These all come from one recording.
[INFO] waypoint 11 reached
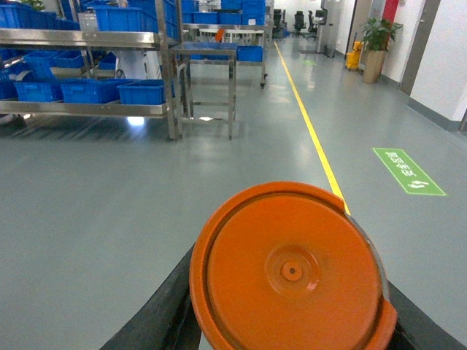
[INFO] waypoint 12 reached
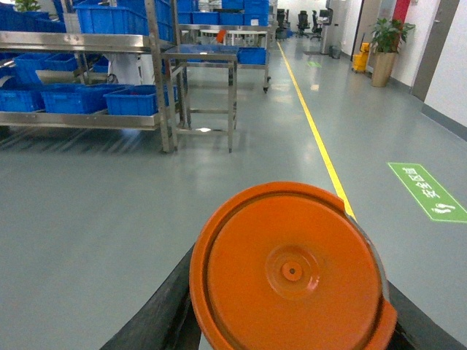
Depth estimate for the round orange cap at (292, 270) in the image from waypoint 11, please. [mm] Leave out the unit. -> 68
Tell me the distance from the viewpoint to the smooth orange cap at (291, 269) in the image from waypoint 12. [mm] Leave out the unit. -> 68
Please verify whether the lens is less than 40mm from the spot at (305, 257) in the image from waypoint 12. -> no
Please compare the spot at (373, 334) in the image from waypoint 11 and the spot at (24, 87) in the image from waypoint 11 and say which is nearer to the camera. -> spot at (373, 334) in the image from waypoint 11
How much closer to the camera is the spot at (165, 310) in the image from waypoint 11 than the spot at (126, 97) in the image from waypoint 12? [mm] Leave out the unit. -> 2050
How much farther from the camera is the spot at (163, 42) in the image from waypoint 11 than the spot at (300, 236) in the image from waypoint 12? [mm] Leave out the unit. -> 2132
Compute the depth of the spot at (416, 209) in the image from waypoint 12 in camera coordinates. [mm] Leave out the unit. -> 1816
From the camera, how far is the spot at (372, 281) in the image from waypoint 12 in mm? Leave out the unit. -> 66
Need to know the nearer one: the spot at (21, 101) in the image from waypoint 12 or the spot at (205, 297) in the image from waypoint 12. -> spot at (205, 297) in the image from waypoint 12
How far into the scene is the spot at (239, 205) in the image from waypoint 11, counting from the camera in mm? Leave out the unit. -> 72
